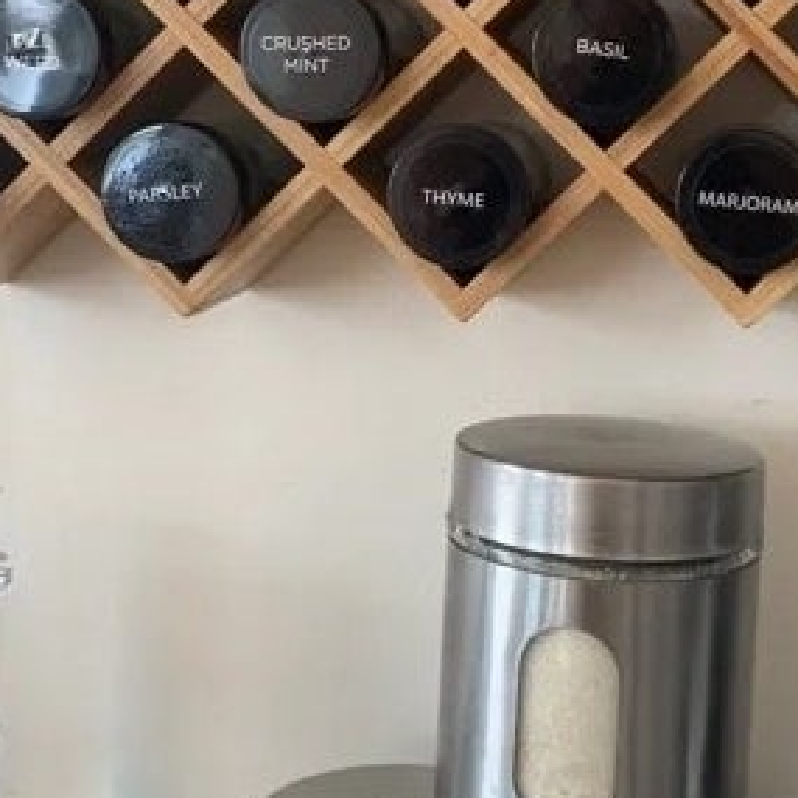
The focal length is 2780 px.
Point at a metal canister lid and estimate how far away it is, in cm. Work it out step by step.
Position in the image: (606, 488)
Edge pixels: (455, 477), (760, 502)
Size in pixels = sqrt((760 - 455)^2 + (502 - 477)^2) = 306 px
Real size ≈ 9.1 cm
Distance = focal length * real size / size in pixels = 2780 * 9.1 / 306 = 82.7 cm
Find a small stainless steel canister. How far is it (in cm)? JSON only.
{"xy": [600, 648], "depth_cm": 81.8}
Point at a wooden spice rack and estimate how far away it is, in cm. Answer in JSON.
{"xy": [485, 32], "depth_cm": 87.0}
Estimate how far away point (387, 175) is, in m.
0.89
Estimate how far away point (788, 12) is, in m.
0.87
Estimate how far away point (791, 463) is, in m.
0.93
